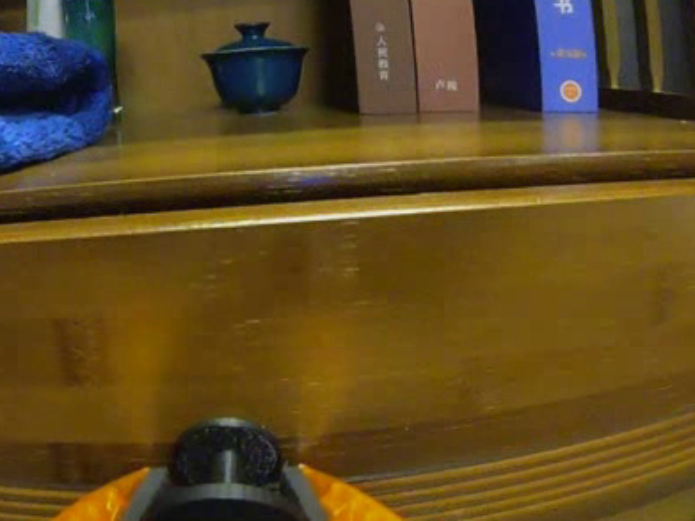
Of the drawer at (235,328) and the lidded cup at (253,70), the one sitting further away is the lidded cup.
The actual distance between the drawer at (235,328) and the lidded cup at (253,70) is close to 27.8 cm.
In the real scene, point (502,32) and point (180,310) are separated by 34.0 cm, point to point.
The depth of point (303,409) is 13.7 cm.
Seen from the camera, point (180,310) lies at a depth of 12.6 cm.
Looking at point (690,18) and point (502,32), the camera sits closer to point (690,18).
